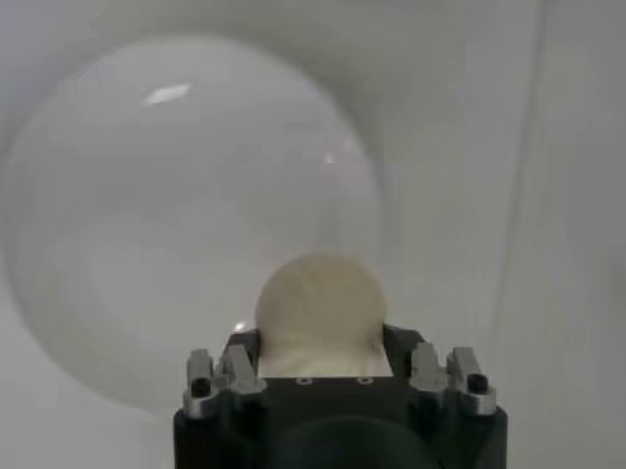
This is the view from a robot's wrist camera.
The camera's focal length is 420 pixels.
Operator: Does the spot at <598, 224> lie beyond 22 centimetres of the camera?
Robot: Yes
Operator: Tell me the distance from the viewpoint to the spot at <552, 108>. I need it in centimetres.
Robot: 46.3 centimetres
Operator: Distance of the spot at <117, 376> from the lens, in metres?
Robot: 0.343 metres
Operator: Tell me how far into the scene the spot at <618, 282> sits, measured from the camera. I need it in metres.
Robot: 0.384 metres
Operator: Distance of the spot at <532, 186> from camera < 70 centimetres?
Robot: Yes
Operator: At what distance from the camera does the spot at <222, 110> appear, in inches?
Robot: 14.0 inches
